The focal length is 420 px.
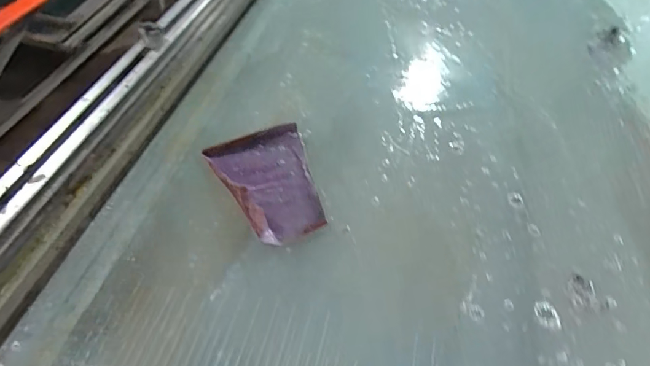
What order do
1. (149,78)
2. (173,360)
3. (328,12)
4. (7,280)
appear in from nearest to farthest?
(173,360) → (7,280) → (149,78) → (328,12)

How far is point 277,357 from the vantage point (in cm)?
44.5

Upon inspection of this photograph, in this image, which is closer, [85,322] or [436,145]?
[85,322]

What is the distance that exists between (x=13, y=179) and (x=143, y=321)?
11.12 inches

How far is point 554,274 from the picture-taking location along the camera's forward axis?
1.721 ft

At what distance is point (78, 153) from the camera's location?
0.600m

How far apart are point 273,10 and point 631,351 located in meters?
0.810

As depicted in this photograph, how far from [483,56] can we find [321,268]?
564mm

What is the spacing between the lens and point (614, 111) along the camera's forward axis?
731 mm

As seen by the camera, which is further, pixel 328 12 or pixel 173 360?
pixel 328 12

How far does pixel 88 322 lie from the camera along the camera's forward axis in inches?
18.02

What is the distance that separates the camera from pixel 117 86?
69.4 cm

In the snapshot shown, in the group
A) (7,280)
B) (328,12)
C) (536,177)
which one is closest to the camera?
(7,280)

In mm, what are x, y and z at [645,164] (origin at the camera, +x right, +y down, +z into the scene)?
(502, -28, 652)

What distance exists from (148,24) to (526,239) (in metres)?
0.712

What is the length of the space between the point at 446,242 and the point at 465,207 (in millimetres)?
67

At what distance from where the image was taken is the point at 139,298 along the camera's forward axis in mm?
474

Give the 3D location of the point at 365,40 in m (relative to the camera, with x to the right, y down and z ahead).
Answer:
(0.098, -0.348, 1.013)

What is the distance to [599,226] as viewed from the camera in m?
0.576

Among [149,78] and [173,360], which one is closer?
[173,360]

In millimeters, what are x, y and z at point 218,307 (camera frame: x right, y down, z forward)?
(-121, 142, 474)

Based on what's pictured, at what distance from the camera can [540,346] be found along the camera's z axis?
463 millimetres

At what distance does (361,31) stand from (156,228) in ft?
2.314
